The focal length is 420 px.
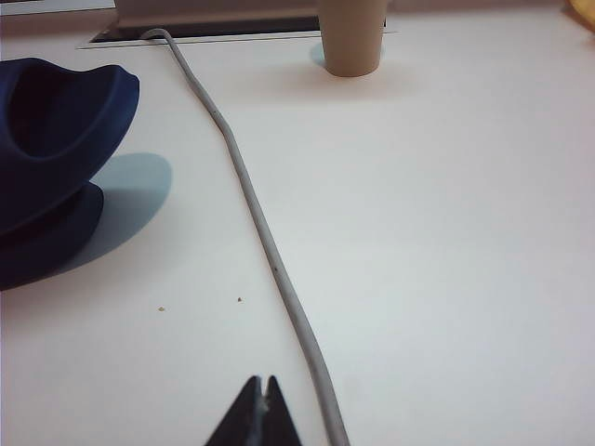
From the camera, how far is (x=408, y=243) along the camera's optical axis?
24.6 cm

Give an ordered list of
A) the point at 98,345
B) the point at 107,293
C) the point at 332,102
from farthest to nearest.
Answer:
the point at 332,102 > the point at 107,293 > the point at 98,345

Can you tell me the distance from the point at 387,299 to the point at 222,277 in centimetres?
9.3

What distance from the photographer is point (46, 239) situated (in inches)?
9.52

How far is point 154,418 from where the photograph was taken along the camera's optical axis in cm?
18.5

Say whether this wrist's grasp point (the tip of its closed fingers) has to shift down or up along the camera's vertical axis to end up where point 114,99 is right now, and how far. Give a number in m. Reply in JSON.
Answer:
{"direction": "up", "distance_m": 0.104}

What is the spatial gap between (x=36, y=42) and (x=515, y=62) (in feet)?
1.948

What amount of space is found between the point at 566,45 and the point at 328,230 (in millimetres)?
339

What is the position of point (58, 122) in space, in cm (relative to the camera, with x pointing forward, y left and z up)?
(25.5, 14.7, 6.0)

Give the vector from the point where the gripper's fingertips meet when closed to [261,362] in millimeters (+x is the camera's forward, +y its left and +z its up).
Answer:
(105, 11, -30)

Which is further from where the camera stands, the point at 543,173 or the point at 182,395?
the point at 543,173

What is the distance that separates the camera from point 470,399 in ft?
0.585

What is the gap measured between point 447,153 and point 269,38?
0.300 m

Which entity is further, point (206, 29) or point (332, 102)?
point (206, 29)

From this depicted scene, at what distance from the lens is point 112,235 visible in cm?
27.6

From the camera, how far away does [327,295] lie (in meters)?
0.224

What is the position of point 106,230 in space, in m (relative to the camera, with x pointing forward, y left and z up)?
(0.279, 0.129, -0.006)

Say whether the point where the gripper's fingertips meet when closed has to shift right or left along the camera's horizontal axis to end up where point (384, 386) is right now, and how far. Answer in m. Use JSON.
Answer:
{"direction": "right", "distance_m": 0.045}

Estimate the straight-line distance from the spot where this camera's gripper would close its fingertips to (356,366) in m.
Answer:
0.108

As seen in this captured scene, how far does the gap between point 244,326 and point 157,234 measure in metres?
0.095

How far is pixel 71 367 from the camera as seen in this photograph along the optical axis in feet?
0.682

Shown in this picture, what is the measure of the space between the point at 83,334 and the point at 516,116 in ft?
1.093

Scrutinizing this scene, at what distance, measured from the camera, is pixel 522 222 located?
0.818 ft

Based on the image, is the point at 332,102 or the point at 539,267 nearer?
the point at 539,267

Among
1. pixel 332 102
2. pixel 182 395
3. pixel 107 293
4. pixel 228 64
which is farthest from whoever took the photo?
pixel 228 64

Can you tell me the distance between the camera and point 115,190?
0.310 meters

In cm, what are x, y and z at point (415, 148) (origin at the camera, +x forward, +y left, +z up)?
(31.4, -8.3, 5.5)
